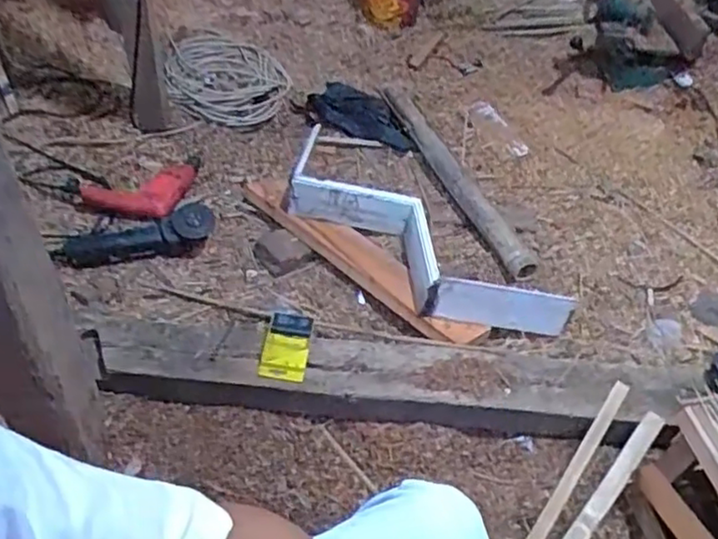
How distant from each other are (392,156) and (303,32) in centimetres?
67.0

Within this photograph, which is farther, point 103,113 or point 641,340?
point 103,113

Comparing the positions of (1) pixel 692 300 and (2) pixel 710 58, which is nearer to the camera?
(1) pixel 692 300

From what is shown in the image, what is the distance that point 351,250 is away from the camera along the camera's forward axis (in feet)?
4.064

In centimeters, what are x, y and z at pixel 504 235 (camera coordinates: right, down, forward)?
(28.6, -6.6, 131.7)

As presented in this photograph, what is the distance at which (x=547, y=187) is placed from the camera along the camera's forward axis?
1.534 metres

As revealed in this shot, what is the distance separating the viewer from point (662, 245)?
1405mm

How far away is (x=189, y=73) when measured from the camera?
5.863 feet

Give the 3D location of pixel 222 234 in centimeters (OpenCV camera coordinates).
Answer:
(-28.3, -7.2, 138.4)

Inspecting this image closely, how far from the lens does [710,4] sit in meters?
1.549

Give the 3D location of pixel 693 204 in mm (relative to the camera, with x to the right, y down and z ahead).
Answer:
(735, -142, 1471)

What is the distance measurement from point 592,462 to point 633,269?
0.471 metres

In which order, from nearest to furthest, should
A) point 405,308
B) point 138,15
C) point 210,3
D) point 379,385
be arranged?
1. point 379,385
2. point 405,308
3. point 138,15
4. point 210,3

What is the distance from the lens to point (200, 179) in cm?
148.2

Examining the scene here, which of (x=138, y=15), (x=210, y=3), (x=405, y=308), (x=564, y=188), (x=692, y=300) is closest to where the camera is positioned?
(x=405, y=308)

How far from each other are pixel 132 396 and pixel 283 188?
1.754 ft

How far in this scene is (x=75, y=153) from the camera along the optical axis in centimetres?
149.1

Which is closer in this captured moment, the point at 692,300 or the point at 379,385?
the point at 379,385

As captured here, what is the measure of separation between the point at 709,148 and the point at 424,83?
0.727 meters

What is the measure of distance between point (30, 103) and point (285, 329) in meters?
1.013

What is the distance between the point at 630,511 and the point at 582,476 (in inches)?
3.24

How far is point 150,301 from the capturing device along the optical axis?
124.9cm

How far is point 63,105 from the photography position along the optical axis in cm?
163.9
